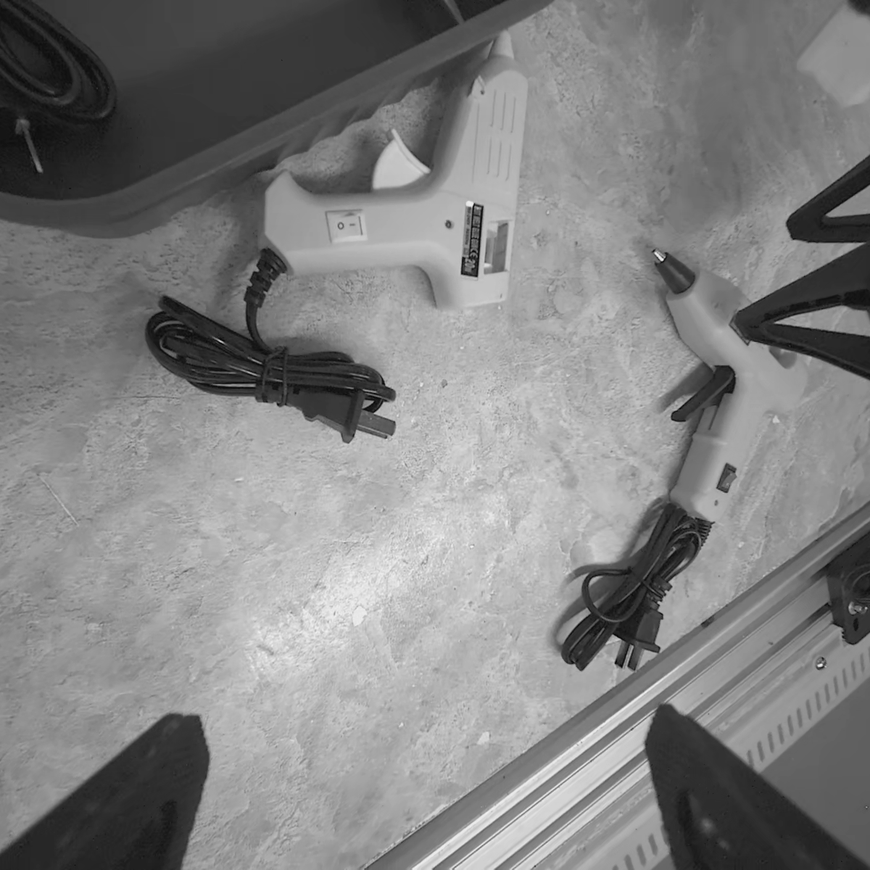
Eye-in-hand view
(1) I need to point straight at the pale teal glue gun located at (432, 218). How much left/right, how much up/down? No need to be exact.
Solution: Right 0.00 meters and up 0.08 meters.
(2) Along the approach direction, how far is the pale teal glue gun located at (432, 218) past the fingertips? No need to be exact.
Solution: About 0.16 meters.
